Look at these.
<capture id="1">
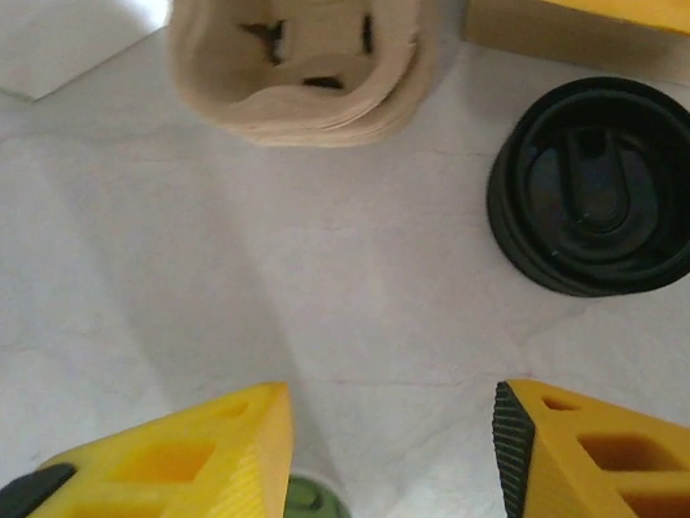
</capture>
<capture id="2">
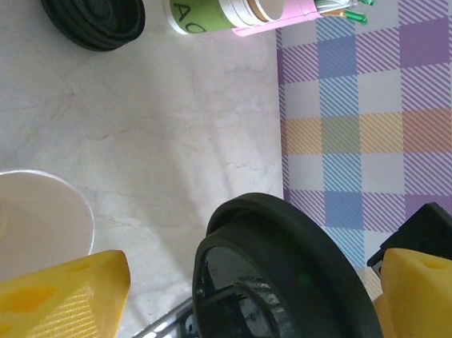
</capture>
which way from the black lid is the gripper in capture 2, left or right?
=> Right.
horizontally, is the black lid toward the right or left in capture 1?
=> Right.
